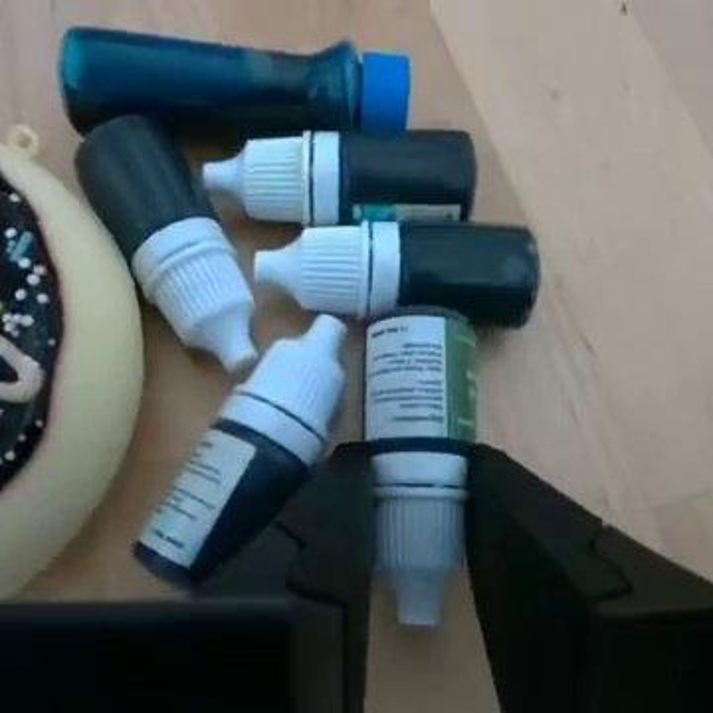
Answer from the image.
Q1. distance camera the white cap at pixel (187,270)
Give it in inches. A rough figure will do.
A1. Around 4 inches.

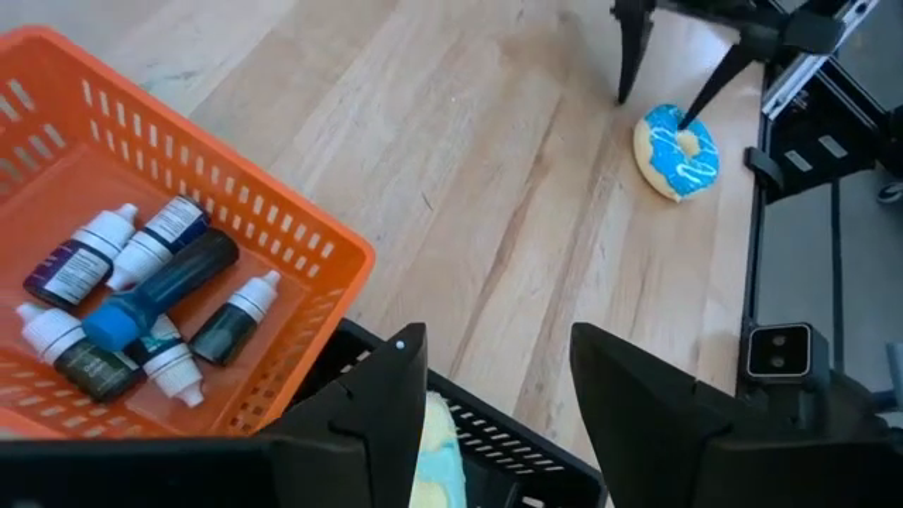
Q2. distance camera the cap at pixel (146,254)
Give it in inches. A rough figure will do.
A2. Around 8 inches.

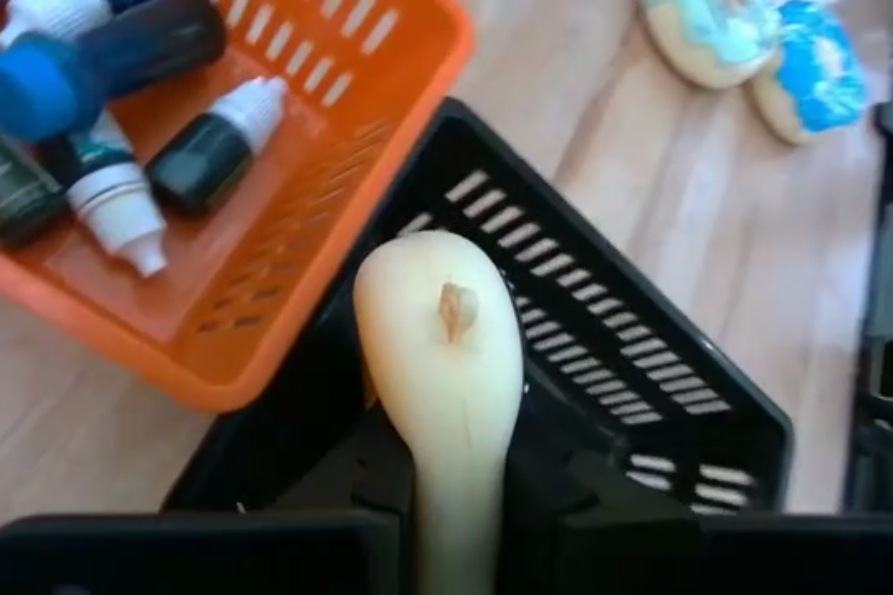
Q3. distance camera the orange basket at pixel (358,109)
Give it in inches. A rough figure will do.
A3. Around 6 inches.

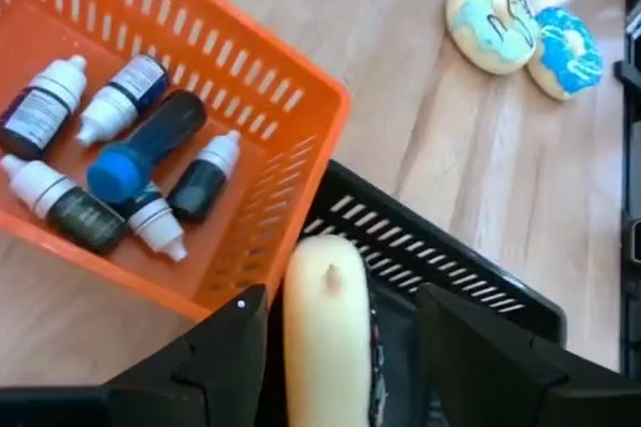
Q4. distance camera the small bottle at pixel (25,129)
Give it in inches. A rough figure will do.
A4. Around 6 inches.

